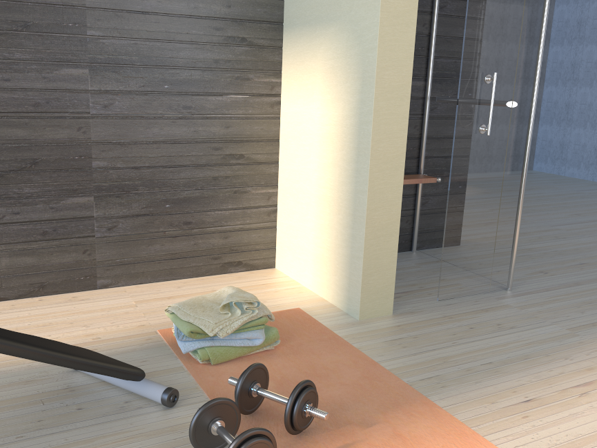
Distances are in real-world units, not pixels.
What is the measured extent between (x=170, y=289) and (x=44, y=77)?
47.6 inches

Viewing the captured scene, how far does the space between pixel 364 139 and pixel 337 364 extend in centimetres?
100

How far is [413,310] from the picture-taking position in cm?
306

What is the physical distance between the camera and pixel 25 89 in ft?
9.17

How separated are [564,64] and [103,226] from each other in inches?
267

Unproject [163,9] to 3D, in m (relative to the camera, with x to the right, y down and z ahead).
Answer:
(-0.67, -1.06, 3.01)

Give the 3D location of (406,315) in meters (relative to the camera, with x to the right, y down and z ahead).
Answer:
(0.53, 0.45, 3.00)

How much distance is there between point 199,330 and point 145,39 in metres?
1.51

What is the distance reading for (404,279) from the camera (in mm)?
3538

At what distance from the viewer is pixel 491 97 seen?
117 inches

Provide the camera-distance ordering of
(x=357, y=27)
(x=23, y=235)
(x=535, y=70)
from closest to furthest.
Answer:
(x=357, y=27) → (x=23, y=235) → (x=535, y=70)

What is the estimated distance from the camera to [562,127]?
26.1 feet

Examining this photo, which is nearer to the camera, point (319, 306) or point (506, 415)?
point (506, 415)

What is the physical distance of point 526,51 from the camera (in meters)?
3.08

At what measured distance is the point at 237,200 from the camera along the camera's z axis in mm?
3436

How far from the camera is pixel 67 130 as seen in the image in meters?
2.92

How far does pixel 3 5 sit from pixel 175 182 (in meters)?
1.13

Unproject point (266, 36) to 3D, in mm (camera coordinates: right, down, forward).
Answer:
(-172, -1007, 3303)

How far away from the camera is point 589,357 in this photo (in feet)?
8.61

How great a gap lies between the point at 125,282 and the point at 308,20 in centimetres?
166

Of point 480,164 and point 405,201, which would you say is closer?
point 480,164

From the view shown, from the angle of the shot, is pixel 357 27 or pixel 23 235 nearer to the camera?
pixel 357 27

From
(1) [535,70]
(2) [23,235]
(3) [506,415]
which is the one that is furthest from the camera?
(1) [535,70]
